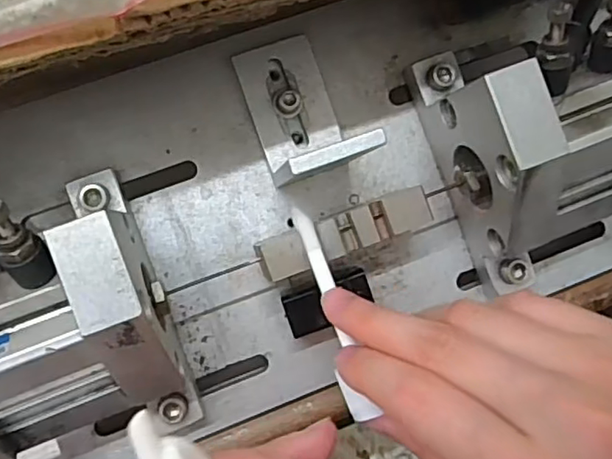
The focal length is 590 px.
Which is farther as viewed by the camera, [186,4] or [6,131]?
[6,131]

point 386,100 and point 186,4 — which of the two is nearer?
point 186,4

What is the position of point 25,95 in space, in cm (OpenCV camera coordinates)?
(-12.9, -6.2, 26.4)

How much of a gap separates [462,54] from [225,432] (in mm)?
203

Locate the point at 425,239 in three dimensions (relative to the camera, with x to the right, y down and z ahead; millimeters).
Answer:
(54, 4, 274)

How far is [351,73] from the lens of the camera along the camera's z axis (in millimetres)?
267

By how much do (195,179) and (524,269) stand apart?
0.148 metres

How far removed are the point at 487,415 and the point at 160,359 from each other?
4.29 inches

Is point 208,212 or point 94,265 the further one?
point 208,212

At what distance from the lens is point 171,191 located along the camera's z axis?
25.5 cm

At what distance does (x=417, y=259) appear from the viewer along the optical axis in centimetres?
27.4

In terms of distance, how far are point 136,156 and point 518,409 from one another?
17.6cm

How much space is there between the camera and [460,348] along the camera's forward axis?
18.2 centimetres

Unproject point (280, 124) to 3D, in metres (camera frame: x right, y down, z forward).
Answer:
(-0.012, -0.046, 0.257)

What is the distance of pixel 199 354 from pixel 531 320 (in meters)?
0.136

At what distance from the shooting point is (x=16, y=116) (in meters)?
0.246

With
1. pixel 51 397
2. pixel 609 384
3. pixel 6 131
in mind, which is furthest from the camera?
pixel 6 131

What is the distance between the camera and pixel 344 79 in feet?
0.875

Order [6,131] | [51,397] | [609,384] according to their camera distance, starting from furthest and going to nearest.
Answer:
[6,131]
[51,397]
[609,384]

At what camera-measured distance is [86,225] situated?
0.184 meters

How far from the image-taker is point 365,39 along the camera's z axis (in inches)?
10.58

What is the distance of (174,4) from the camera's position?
0.172m

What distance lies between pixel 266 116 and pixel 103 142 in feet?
0.233
